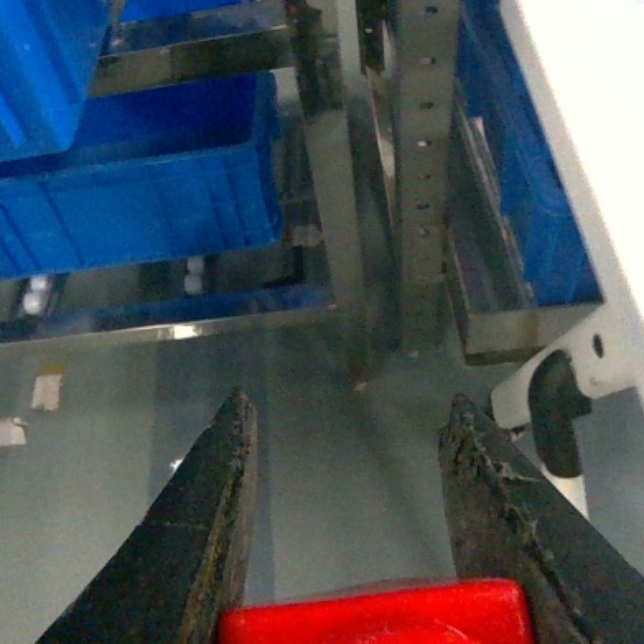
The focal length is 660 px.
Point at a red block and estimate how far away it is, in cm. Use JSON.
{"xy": [374, 618], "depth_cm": 6.5}
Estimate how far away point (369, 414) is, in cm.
104.3
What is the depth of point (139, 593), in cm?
6.3
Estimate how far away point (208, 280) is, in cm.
115.0
